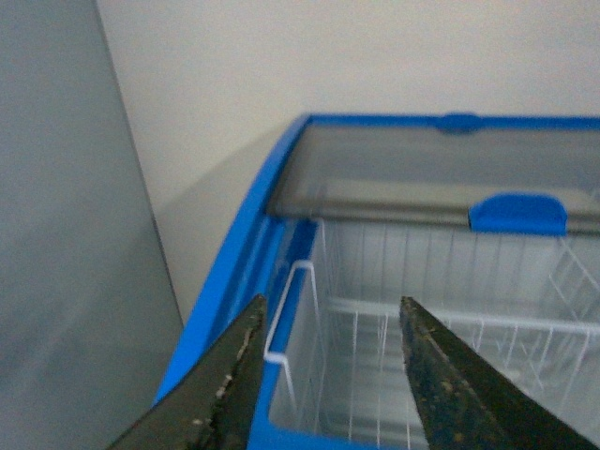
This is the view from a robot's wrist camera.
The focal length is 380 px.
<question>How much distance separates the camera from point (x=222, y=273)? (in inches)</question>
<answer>11.2 inches</answer>
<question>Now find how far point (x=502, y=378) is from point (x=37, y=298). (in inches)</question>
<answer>25.2 inches</answer>
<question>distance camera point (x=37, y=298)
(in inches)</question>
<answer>21.4 inches</answer>
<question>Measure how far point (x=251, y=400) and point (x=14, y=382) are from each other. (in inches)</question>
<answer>24.6 inches</answer>
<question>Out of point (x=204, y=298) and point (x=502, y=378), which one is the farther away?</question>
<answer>Point (x=204, y=298)</answer>
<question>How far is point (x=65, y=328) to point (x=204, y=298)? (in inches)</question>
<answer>18.5 inches</answer>
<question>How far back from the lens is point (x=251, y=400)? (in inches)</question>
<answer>2.6 inches</answer>
